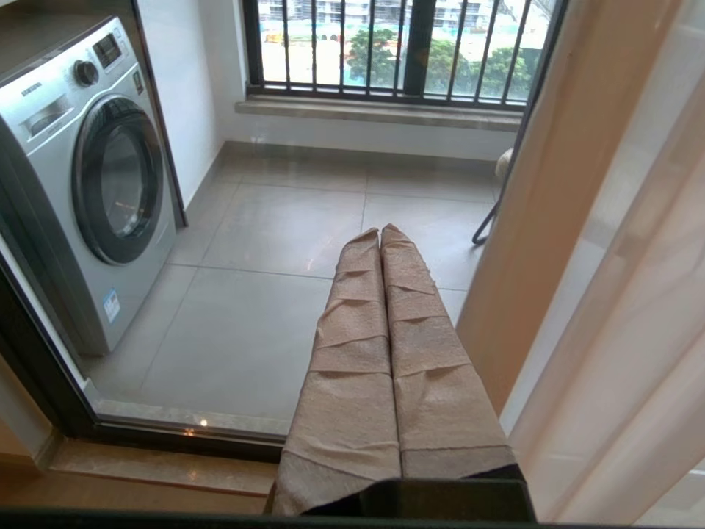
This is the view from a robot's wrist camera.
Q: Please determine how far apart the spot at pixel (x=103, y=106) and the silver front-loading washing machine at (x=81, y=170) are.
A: About 7.5 inches.
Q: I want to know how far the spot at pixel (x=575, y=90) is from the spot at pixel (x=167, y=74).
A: Approximately 62.7 inches.
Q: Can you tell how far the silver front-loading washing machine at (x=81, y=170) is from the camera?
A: 44.9 inches.
